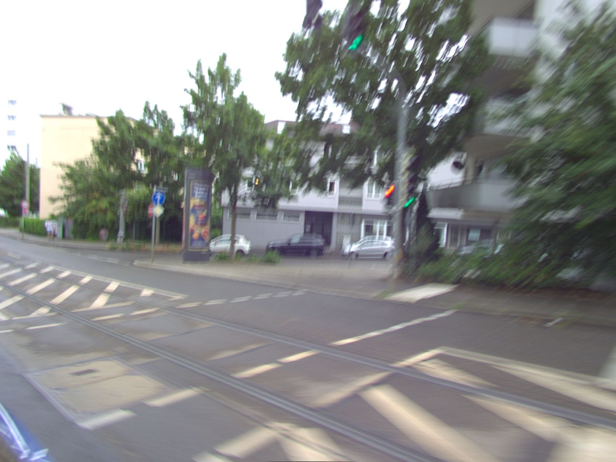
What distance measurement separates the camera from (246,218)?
112ft

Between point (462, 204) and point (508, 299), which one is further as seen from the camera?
point (462, 204)

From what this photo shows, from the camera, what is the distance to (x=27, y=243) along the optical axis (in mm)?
33526

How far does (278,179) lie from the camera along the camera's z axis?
75.0 feet

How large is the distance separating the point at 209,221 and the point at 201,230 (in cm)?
69

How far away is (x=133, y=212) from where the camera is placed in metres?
33.8

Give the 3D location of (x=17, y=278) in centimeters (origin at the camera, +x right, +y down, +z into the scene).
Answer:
(-1014, 161, 1357)

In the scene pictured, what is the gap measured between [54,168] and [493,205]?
125 ft

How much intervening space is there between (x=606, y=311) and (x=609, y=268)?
184 cm

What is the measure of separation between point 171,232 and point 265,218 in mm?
8753

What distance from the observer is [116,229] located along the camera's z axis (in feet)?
112

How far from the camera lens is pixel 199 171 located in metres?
20.0

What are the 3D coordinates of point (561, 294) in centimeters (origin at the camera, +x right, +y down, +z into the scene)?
(641, 156, 961)

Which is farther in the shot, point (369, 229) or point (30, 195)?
point (30, 195)

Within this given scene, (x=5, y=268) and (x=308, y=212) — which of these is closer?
(x=5, y=268)

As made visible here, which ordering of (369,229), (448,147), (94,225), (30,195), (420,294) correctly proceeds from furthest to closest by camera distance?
(30,195)
(369,229)
(94,225)
(448,147)
(420,294)

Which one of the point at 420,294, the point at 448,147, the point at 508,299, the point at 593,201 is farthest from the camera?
the point at 448,147

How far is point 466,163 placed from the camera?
19.0 metres

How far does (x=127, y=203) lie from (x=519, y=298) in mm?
28658

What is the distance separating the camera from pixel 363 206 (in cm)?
3424

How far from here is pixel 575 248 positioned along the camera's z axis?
941 cm

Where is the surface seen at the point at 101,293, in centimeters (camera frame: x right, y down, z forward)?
(-558, 163, 1048)

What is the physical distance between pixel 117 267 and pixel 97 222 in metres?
17.7
